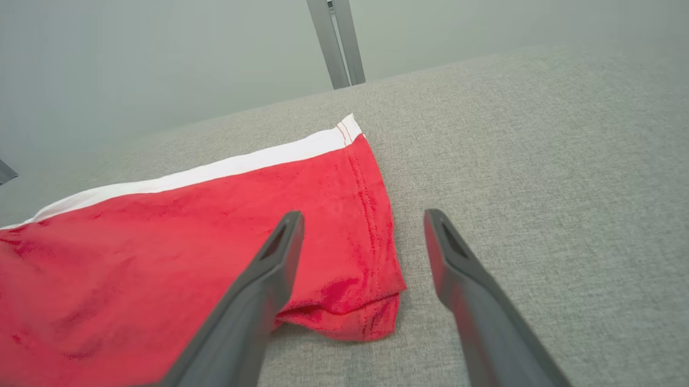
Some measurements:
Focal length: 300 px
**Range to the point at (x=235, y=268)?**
6 in.

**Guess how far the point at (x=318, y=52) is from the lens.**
25 in.

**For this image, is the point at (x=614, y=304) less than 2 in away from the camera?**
No.

